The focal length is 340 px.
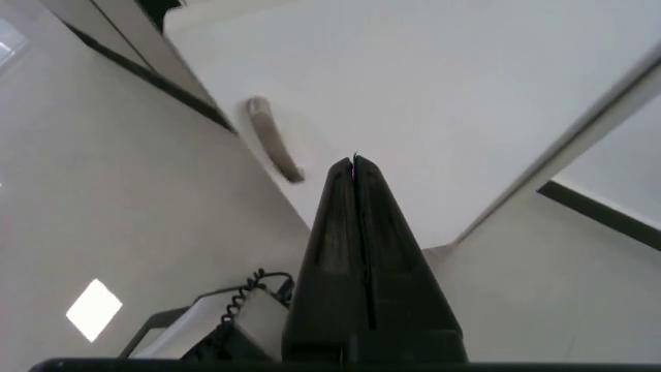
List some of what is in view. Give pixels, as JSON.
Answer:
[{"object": "handle", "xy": [275, 153]}]

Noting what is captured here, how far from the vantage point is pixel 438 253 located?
89.9 cm

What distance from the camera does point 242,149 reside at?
1.183 metres

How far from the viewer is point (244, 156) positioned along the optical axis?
1.171 meters

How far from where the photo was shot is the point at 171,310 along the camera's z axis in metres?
1.020

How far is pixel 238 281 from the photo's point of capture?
3.333 ft
